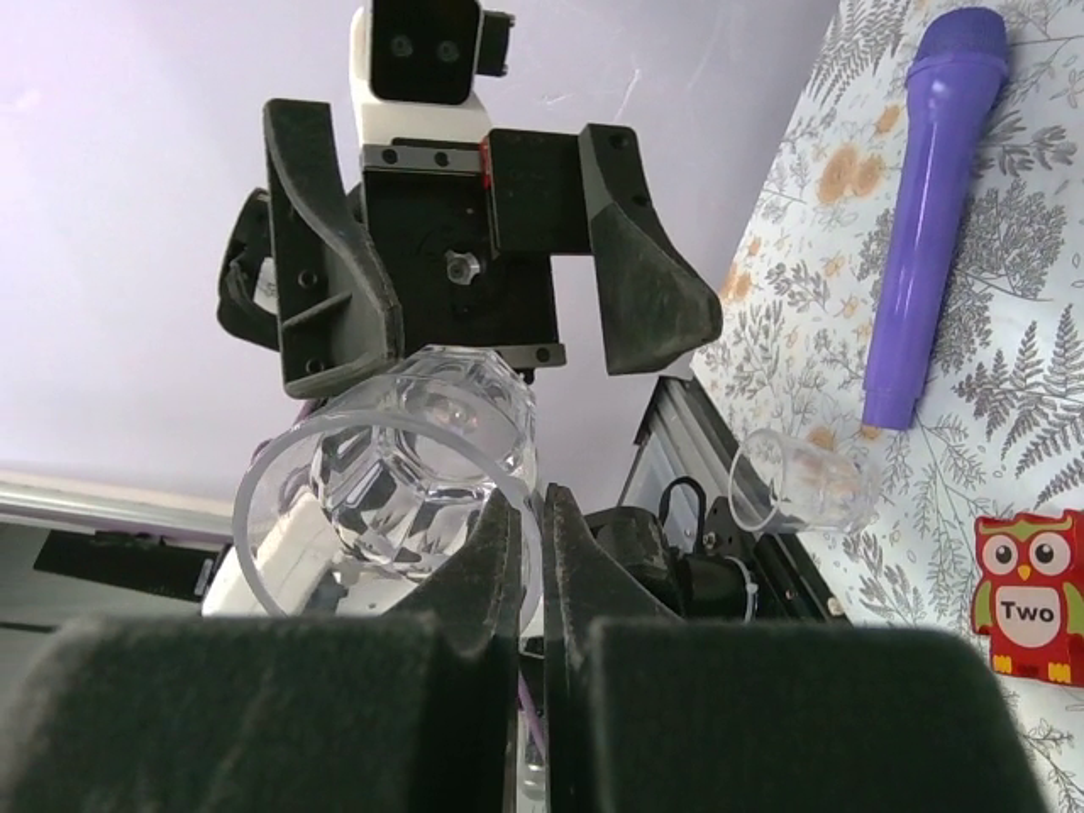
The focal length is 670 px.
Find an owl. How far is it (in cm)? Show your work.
Location: (1025, 605)
Edges: (1027, 514), (1027, 676)
Span in the image = 676 - 514 = 162 px
Real span: about 6.8 cm
Distance = focal length * real span / span in the image = 670 * 6.8 / 162 = 28.1 cm
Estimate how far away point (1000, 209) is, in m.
0.354
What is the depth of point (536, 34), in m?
0.586
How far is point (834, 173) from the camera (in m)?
0.515
